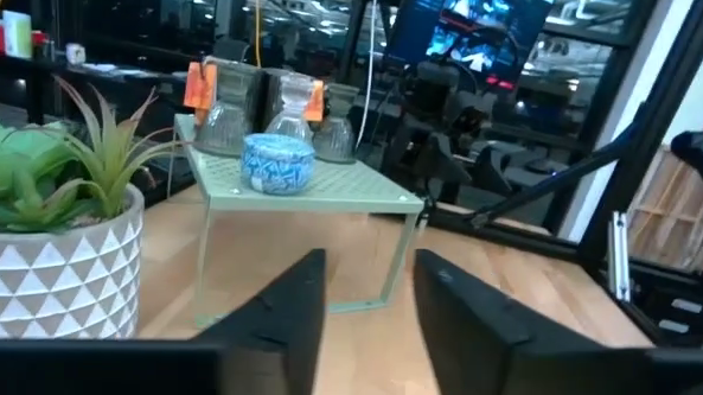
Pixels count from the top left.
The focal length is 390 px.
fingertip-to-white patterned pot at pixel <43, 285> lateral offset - left 7.3 inches
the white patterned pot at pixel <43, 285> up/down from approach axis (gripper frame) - down 2.8 inches
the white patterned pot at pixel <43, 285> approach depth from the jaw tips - 3.9 inches
